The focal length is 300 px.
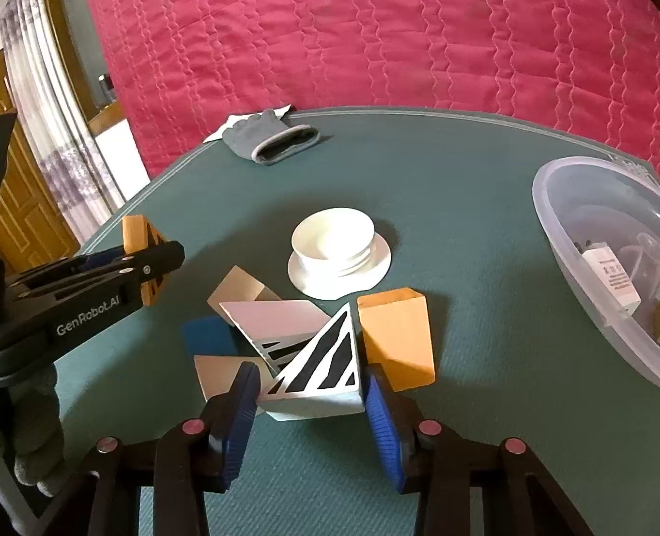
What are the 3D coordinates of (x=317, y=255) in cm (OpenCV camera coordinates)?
(-0.7, -0.7, 16.5)

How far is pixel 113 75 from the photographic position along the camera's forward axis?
552mm

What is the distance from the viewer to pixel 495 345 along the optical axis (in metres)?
0.128

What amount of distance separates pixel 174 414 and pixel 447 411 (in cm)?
13.7

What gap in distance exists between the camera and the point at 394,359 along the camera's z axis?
0.391 ft

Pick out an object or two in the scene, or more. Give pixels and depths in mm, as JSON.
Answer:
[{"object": "striped wedge", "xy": [323, 366], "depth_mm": 108}, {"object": "tub", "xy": [551, 216], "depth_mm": 136}]

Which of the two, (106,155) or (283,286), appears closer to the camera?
(283,286)

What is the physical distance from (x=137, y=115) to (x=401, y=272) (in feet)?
2.785

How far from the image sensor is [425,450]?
66 millimetres

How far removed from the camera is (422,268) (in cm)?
17.2

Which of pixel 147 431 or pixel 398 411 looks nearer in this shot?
pixel 398 411

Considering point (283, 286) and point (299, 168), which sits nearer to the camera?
point (283, 286)

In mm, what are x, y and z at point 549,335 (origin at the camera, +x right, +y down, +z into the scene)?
(116, 32, 123)

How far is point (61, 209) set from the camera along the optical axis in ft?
5.050

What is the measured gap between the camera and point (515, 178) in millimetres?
227

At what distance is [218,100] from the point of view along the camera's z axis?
517mm

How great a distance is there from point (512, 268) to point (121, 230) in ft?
1.313

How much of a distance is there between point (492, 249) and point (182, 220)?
10.91 inches
